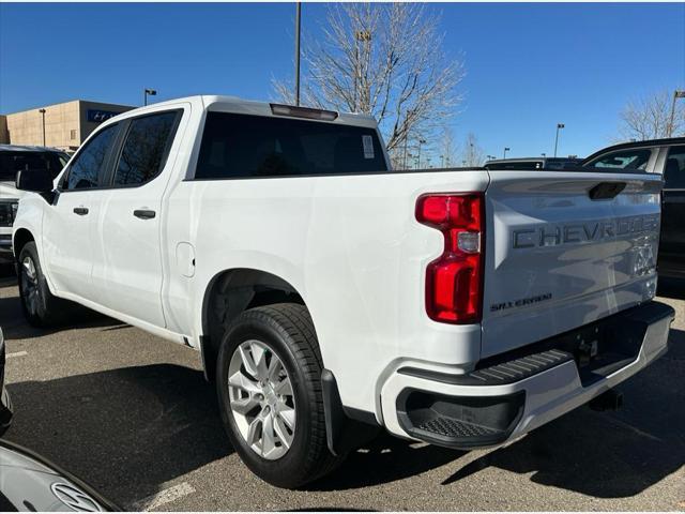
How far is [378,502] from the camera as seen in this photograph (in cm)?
270

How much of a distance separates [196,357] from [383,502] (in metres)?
2.68

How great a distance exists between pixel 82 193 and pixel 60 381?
1.47 meters

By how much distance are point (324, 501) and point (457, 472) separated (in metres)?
0.78

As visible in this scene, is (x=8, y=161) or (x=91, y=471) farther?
(x=8, y=161)

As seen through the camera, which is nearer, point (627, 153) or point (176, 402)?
point (176, 402)

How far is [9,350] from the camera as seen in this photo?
496 centimetres

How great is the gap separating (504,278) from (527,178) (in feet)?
1.34

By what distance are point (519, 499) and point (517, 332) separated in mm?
1023

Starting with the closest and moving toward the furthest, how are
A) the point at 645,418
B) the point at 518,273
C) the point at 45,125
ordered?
the point at 518,273, the point at 645,418, the point at 45,125

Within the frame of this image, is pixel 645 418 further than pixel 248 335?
Yes

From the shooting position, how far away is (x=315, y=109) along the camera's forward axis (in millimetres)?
4184

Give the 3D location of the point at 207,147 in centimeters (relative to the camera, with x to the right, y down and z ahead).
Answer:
(-88, -71, 360)

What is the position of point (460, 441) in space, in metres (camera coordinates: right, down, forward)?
(0.44, 0.69, 2.07)

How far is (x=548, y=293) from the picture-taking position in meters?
2.38

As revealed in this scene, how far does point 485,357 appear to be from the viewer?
7.05ft

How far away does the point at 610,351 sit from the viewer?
117 inches

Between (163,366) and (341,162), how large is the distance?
2.25 meters

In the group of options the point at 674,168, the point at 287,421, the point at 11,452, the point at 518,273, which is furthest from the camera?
the point at 674,168

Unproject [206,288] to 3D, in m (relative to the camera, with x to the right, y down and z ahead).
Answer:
(-0.77, 0.18, 3.11)

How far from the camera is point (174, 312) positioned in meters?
3.41

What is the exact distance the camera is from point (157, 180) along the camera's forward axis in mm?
3547

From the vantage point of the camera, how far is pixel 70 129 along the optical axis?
49.4 meters
